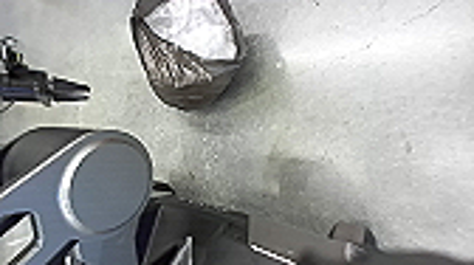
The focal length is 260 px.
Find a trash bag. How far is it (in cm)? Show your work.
Position in the image: (187, 38)
Edge pixels: (139, 54), (244, 54)
Size in the image = 244 - 139 = 105 px
Real size ~ 25.5 cm
Distance from the camera = focal length * real size / size in the image = 260 * 25.5 / 105 = 63.1 cm
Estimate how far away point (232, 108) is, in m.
0.760
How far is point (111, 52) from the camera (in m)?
1.160
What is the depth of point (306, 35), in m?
0.665
